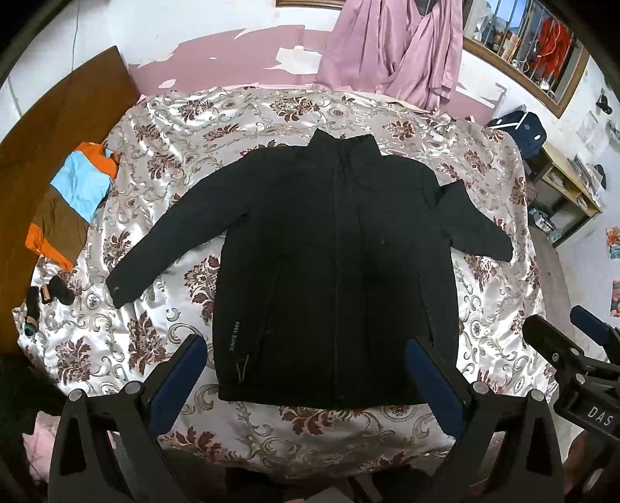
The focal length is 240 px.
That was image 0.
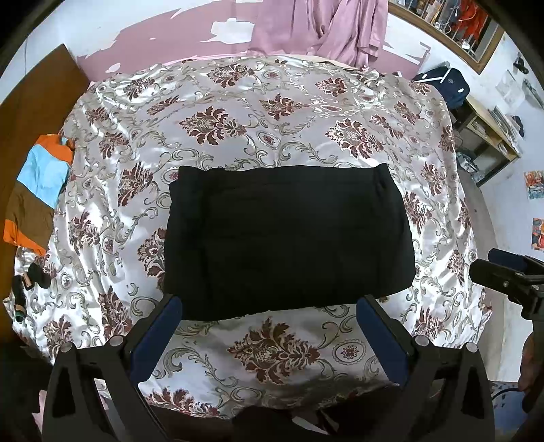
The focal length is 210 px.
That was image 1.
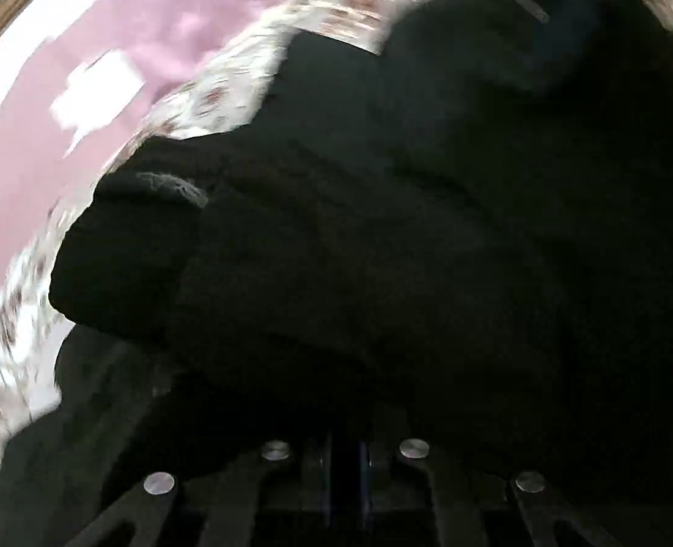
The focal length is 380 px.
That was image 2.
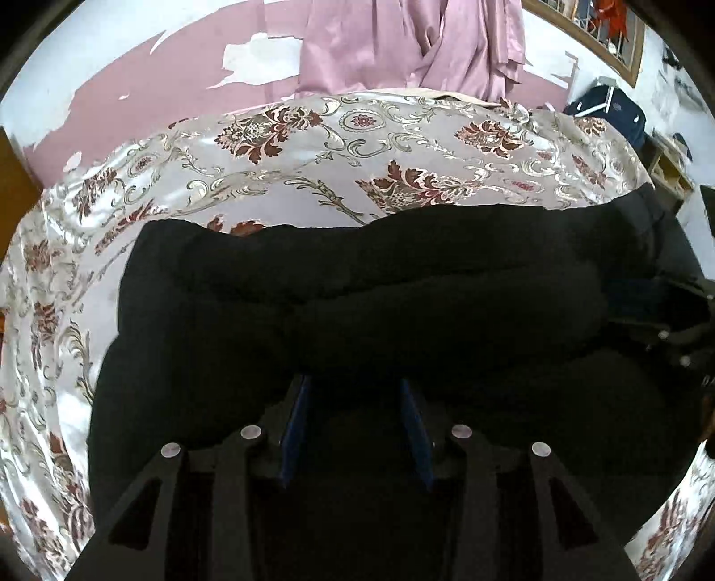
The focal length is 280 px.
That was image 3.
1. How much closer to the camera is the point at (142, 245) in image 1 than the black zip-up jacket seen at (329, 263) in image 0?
9.7 cm
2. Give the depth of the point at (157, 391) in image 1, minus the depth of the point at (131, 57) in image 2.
-31.3 cm
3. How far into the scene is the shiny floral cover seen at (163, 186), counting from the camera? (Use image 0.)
64.9 cm
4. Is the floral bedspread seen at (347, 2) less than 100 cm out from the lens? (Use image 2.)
Yes
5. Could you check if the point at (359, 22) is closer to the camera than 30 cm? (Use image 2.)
No
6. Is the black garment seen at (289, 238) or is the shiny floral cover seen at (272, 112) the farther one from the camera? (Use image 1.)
The shiny floral cover
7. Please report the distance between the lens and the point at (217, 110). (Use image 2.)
49.9 cm
